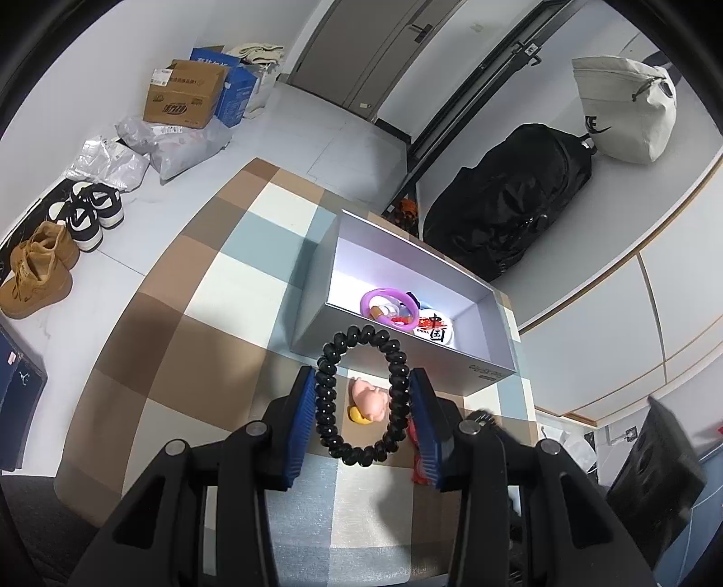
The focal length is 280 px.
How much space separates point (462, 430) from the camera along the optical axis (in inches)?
2.88

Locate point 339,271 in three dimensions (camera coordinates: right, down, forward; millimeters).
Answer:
(-20, -33, 253)

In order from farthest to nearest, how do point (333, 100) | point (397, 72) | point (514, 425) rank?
1. point (333, 100)
2. point (397, 72)
3. point (514, 425)

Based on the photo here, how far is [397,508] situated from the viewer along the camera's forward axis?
0.159m

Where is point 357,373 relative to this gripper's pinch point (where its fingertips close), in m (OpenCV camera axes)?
(-0.003, 0.015, 0.077)

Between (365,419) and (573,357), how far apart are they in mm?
677

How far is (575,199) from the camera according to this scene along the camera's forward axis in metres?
0.432

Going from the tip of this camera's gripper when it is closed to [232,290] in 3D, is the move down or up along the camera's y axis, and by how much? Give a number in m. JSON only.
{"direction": "up", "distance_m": 0.048}

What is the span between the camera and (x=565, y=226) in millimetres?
450

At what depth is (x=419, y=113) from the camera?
6.204 feet

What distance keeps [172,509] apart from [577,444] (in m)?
1.671

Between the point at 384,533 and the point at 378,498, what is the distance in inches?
1.09

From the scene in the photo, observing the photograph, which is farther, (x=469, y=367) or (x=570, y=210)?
(x=570, y=210)

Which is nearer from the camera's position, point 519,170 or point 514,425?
point 514,425

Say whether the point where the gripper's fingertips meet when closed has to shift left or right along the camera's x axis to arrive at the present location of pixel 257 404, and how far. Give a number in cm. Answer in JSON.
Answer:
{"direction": "left", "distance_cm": 6.3}

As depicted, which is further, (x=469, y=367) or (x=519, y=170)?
(x=519, y=170)

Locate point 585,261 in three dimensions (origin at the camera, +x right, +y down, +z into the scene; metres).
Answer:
(0.416, -0.086, 0.386)

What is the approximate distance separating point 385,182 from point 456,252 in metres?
1.038

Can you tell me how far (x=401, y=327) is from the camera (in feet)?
0.761

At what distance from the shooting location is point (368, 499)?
15.5 centimetres

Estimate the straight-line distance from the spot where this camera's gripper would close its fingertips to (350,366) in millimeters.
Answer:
74

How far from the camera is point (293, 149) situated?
1.160m

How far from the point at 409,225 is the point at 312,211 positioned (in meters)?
0.943

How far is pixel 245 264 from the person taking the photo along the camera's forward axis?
0.206m

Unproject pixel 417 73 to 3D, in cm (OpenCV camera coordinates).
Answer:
(45.1, -187.6, 160.7)

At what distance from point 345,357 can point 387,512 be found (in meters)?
0.117

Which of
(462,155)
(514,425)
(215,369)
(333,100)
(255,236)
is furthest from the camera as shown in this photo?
(333,100)
